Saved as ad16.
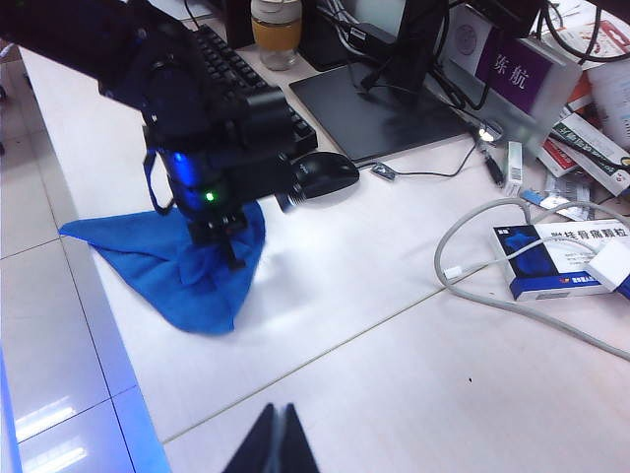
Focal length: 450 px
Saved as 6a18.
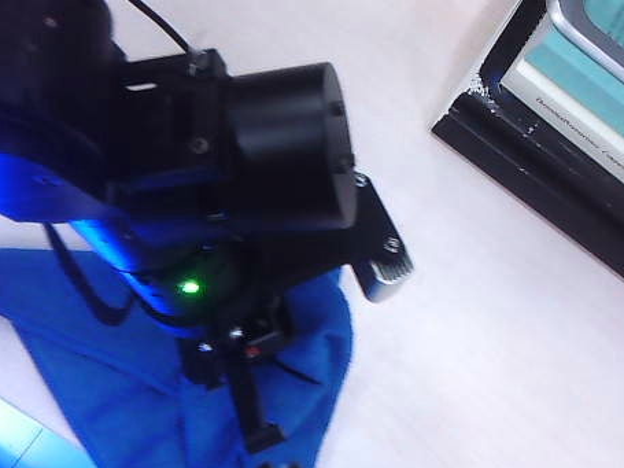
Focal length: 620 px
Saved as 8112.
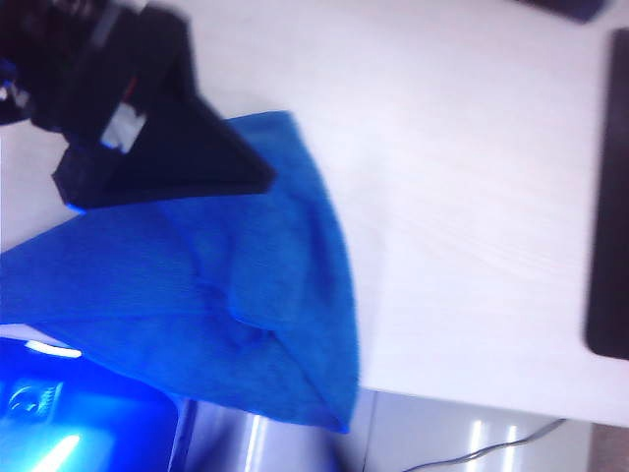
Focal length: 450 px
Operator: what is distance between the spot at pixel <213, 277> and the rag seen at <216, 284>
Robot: 0.5 centimetres
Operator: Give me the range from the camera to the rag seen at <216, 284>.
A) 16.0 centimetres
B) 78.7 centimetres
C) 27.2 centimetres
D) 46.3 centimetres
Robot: C
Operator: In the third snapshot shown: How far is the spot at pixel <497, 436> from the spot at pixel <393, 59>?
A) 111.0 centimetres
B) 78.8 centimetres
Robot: A
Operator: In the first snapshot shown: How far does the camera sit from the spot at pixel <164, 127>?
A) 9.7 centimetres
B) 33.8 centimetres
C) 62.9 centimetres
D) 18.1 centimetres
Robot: B
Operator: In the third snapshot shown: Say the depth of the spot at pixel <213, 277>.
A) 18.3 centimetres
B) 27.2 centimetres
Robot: B
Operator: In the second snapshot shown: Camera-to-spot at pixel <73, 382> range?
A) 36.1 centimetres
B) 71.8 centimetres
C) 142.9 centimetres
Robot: A
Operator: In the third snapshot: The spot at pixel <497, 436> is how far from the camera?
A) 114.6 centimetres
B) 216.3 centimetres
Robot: A
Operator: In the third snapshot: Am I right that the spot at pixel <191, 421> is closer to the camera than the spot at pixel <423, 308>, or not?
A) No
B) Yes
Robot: A
